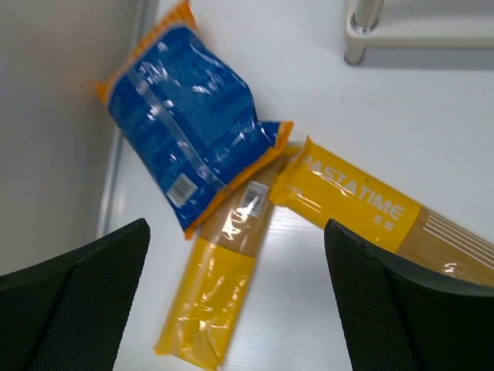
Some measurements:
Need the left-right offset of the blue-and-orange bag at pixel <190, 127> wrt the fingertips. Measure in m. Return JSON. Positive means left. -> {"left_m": 0.059}
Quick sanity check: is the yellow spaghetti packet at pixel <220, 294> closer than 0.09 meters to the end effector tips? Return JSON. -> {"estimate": false}
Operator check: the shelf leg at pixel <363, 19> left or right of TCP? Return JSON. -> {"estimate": "right"}
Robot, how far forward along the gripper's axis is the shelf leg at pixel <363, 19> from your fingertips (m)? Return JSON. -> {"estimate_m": 0.256}
